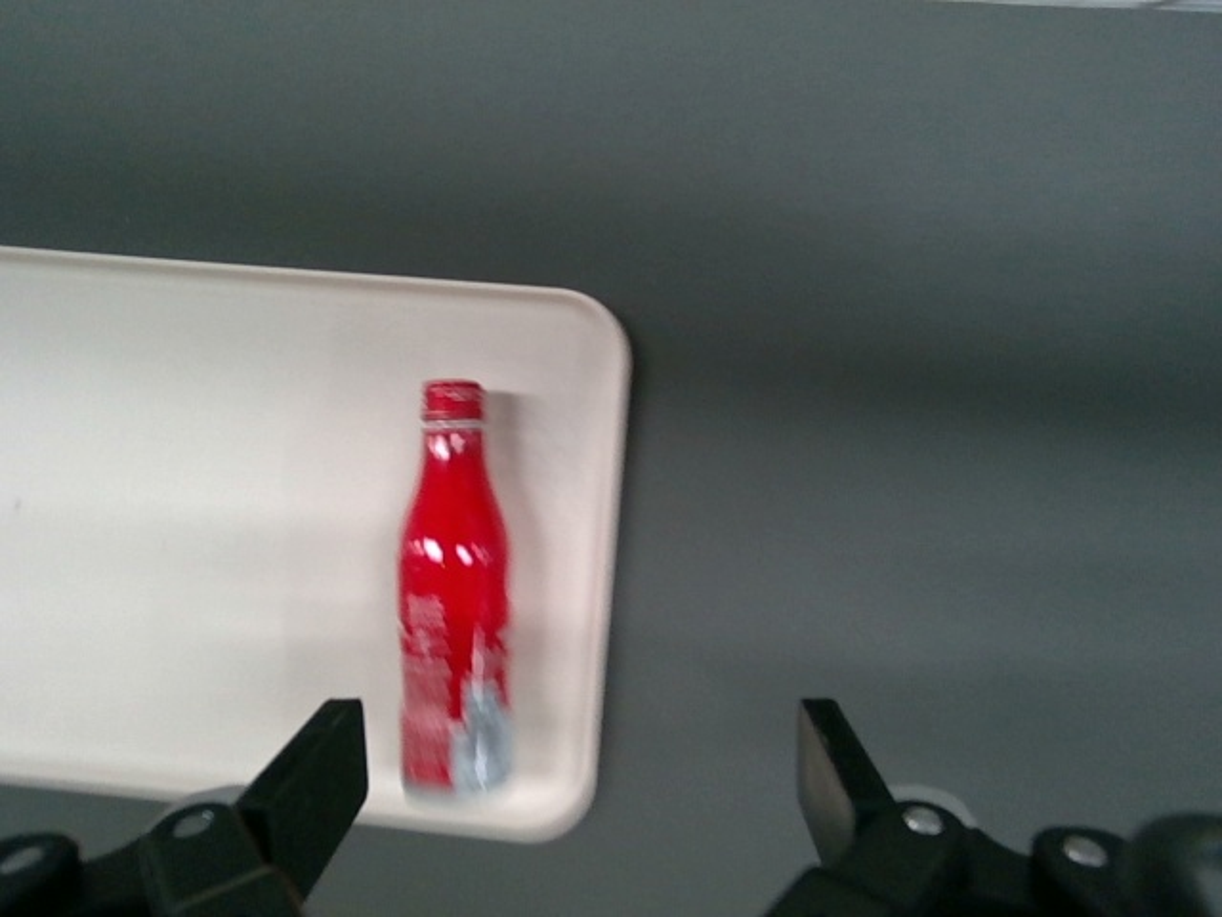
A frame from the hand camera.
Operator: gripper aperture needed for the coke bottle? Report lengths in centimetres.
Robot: 4.8 cm
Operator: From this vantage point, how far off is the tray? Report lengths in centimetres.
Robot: 37.6 cm
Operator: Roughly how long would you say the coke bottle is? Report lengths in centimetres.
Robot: 19.0 cm
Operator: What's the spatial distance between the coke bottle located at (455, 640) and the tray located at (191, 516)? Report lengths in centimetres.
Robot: 16.1 cm
